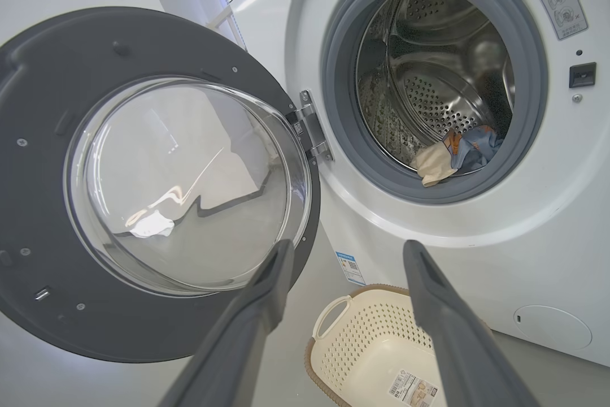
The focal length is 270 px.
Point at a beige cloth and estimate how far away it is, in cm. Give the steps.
Position in the image: (431, 161)
Opposite edges: (418, 173), (450, 154)
Size in pixels = sqrt((450 - 418)**2 + (173 - 154)**2) = 37 px
True size ~ 6.5 cm
Distance from the camera = focal length * true size / size in pixels = 270 * 6.5 / 37 = 47.4 cm
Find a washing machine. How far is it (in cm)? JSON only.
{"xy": [175, 147], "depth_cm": 34.9}
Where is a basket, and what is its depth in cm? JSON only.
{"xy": [371, 365], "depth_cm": 53.3}
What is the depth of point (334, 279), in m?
0.797
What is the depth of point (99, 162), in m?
0.288
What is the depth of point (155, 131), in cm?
33.0
